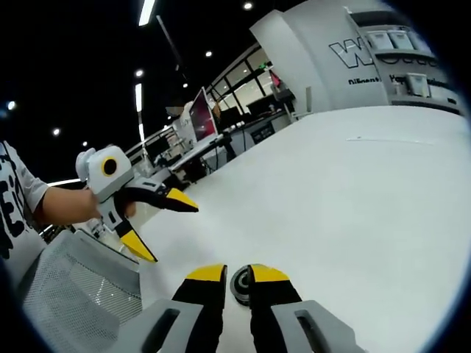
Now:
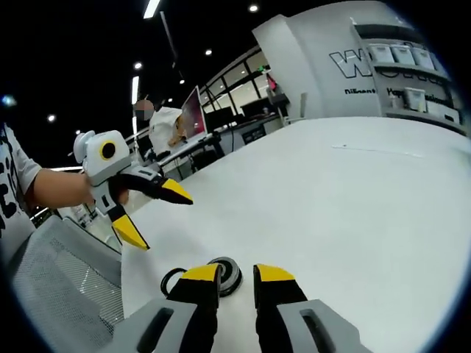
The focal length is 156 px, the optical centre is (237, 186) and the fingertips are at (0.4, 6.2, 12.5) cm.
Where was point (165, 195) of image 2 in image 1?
[170, 204]
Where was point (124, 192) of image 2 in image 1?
[130, 205]
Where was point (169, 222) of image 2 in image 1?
[180, 230]
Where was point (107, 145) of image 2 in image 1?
[108, 162]
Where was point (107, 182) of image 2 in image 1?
[112, 197]
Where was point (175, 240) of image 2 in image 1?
[184, 250]
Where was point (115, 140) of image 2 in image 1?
[116, 155]
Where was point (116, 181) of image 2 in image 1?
[121, 195]
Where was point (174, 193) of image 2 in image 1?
[179, 202]
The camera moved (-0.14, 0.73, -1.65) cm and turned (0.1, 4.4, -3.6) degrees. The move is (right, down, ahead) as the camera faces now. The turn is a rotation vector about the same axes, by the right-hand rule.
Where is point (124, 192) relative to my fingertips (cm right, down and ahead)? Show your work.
Match in image 1: (130, 205)
Lens distortion: too large to triangulate
Depth by eye ≈ 21.5 cm
Right of the camera ≈ -19.3 cm
Down from the camera ≈ 0.9 cm
Offset = (right, down, depth) - fingertips = (-19.3, 0.9, 21.5) - (0.4, 6.2, 12.5) = (-19.7, -5.3, 9.0) cm
If I closed now, would that point be between the fingertips? no
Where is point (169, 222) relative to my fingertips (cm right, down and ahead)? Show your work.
Match in image 1: (180, 230)
Lens distortion: small
Corrected for the turn = (180, 230) rotated by (-0.1, -4.4, 3.6) degrees = (163, 228)
Shift in x = 163 - 169 = -6 px, too small to triangulate
Depth by eye ≈ 31.3 cm
Right of the camera ≈ -14.8 cm
Down from the camera ≈ 7.8 cm
Offset = (right, down, depth) - fingertips = (-14.8, 7.8, 31.3) - (0.4, 6.2, 12.5) = (-15.2, 1.6, 18.8) cm
If I closed now, would that point be between the fingertips? no
